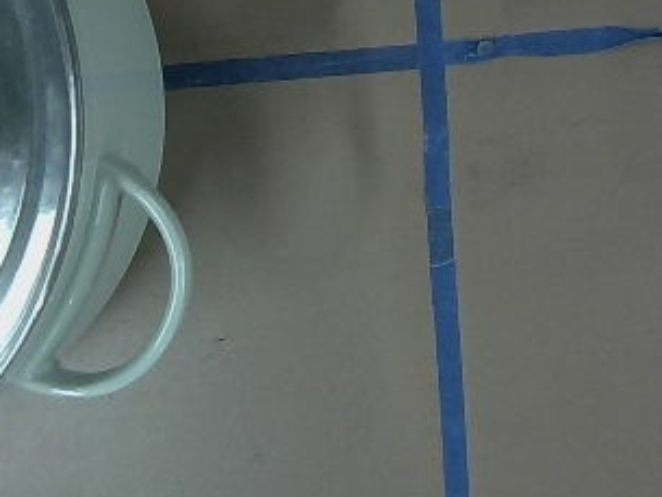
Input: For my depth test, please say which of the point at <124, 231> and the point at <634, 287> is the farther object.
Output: The point at <634, 287>.
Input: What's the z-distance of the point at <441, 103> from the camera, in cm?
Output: Approx. 39.4 cm.
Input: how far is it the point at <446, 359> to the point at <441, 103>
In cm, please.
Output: Approx. 10.3 cm.
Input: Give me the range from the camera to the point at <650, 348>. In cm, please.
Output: Approx. 40.9 cm.
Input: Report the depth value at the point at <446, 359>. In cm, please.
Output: Approx. 41.1 cm.
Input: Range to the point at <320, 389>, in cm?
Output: Approx. 41.4 cm.
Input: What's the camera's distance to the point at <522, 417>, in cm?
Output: Approx. 41.4 cm.
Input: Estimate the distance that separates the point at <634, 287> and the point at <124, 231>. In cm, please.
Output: Approx. 20.4 cm.
